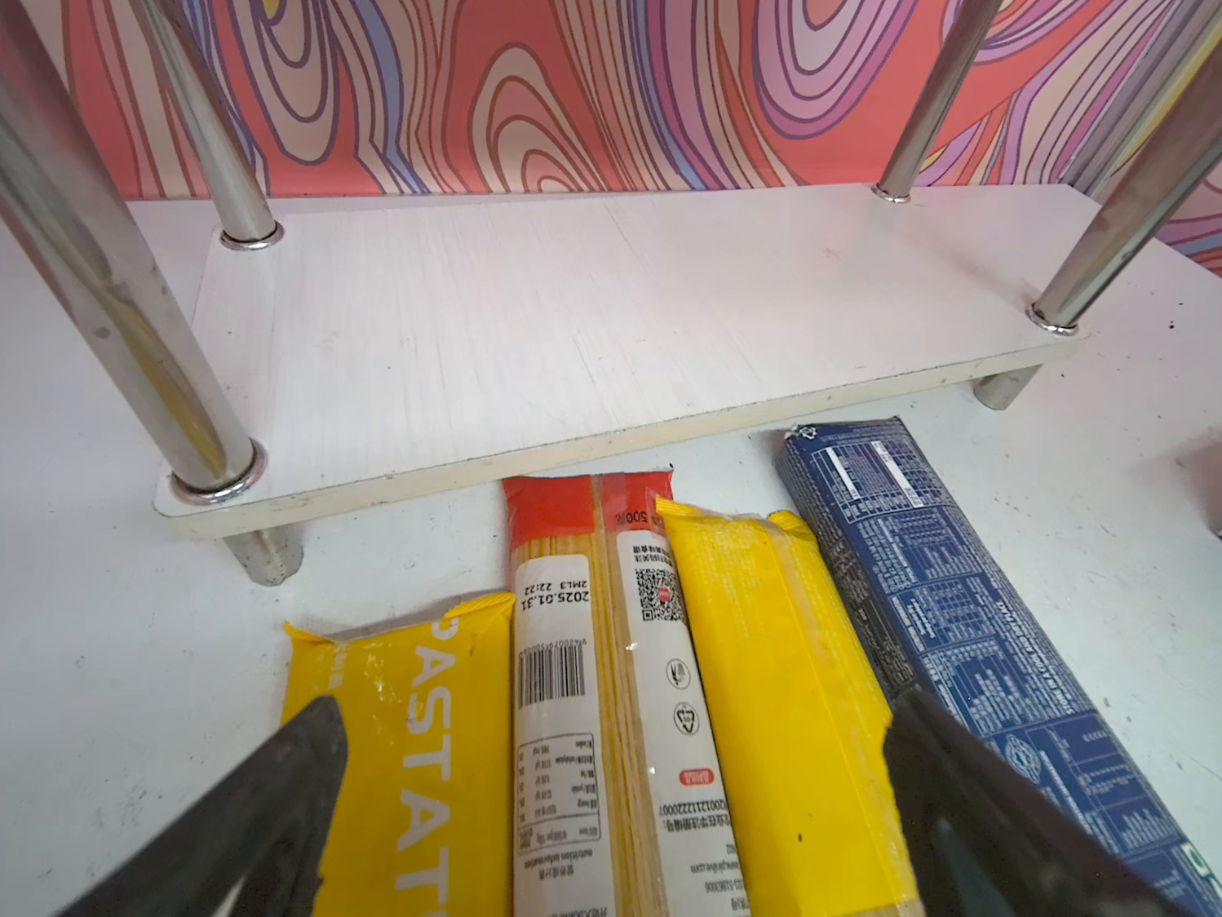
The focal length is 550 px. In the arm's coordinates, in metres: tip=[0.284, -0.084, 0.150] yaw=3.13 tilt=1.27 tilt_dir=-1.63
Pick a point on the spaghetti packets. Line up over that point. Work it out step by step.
Spaghetti packets: at (773, 685)
Going straight down, the gripper lands at: (561, 865)
Error right in the picture ≈ 0.080 m
Error up in the picture ≈ 0.053 m
Picture right, in the arm's axes = (cos(yaw), sin(yaw)) = (cos(3.13), sin(3.13)) = (-1.000, 0.012)
Picture up, in the arm's axes = (-sin(yaw), cos(yaw)) = (-0.012, -1.000)
Move = error right × picture right + error up × picture up = 0.080 × (-1.000, 0.012) + 0.053 × (-0.012, -1.000) = (-0.081, -0.052) m
Goal = tip + move = (0.284, -0.084) + (-0.081, -0.052) = (0.203, -0.136) m
Length of the move = √((-0.081)² + (-0.052)²) = 0.096 m
Already lined up (within 0.02 m)? 0.096 ≥ 0.02, so no
